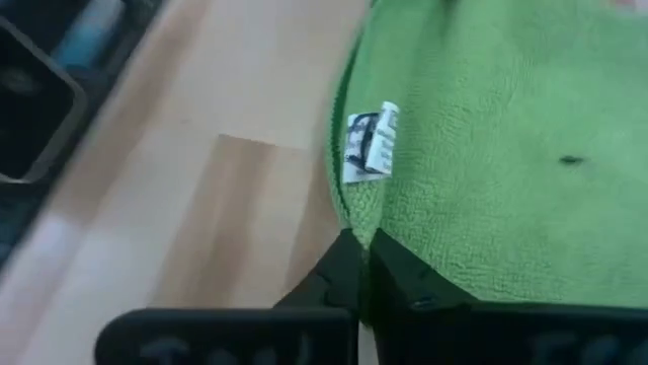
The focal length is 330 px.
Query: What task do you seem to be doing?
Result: You seem to be gripping a green towel by its edge, perhaps to move or fold it.
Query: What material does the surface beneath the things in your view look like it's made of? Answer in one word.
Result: Wood
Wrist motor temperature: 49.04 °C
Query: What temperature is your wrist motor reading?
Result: 49.04 °C
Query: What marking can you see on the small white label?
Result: The white label has dark printed markings on it.
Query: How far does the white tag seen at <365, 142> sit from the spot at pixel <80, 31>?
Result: about 5 inches
